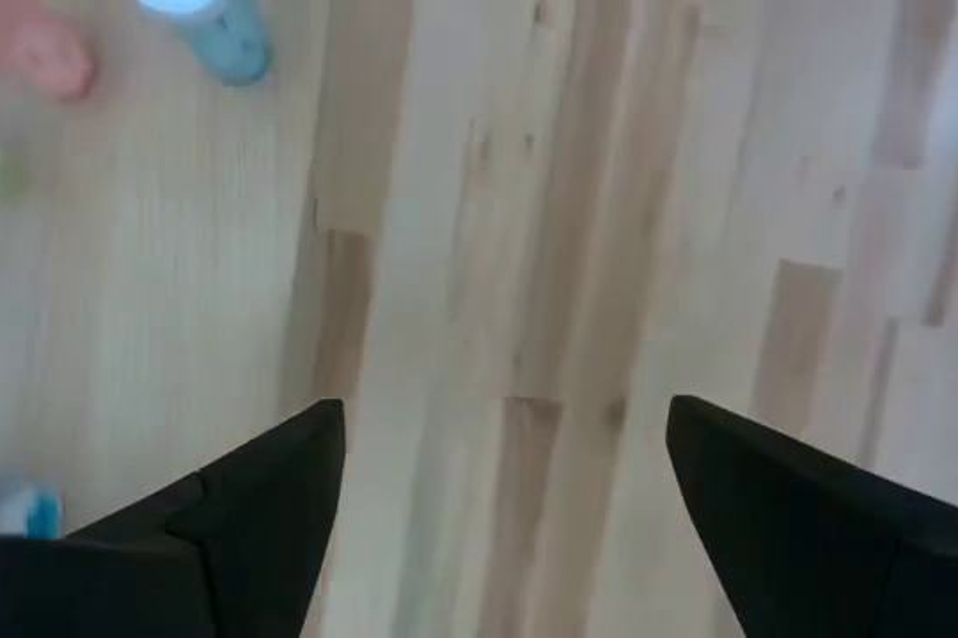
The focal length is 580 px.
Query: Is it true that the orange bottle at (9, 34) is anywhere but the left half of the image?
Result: no
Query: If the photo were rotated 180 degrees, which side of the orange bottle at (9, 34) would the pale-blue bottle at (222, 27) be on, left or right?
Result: left
